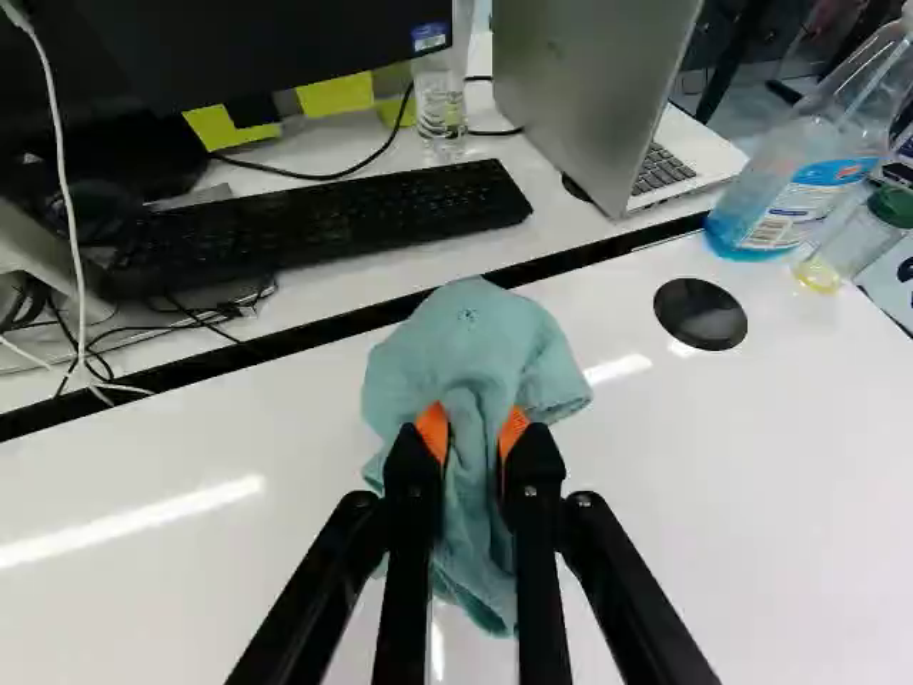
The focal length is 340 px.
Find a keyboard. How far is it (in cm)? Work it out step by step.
Location: (321, 226)
Opposite edges: (113, 260), (518, 187)
Size in pixels = √((518 - 113)² + (260 - 187)²) = 412 px
True size ≈ 43.4 cm
Distance = focal length × true size / size in pixels = 340 × 43.4 / 412 = 35.8 cm
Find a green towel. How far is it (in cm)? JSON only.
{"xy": [465, 340], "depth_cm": 14.0}
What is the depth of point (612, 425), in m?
0.286
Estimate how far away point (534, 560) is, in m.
0.100
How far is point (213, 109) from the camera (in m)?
0.323
